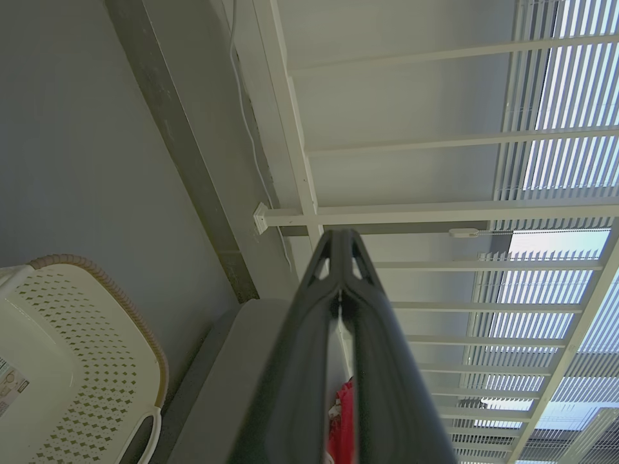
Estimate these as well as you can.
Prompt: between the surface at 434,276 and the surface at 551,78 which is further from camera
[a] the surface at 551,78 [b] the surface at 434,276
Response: b

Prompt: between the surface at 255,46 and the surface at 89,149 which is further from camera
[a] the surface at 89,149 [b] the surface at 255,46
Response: b

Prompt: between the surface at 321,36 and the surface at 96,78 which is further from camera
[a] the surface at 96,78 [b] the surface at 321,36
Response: b

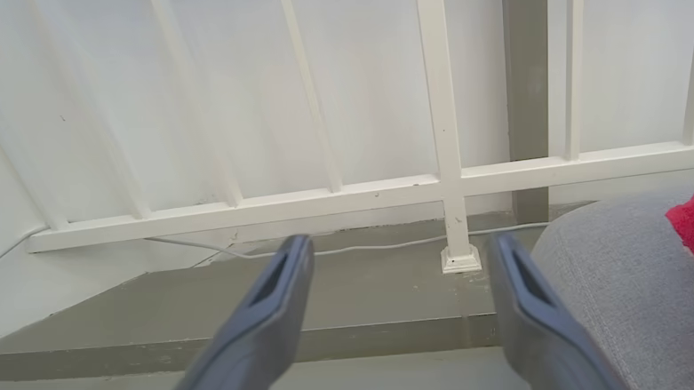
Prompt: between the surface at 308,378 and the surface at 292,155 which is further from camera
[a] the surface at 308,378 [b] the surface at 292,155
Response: b

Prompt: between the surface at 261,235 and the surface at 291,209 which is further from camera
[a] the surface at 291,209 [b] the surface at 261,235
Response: b

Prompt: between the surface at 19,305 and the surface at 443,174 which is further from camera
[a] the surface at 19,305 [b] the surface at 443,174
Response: a

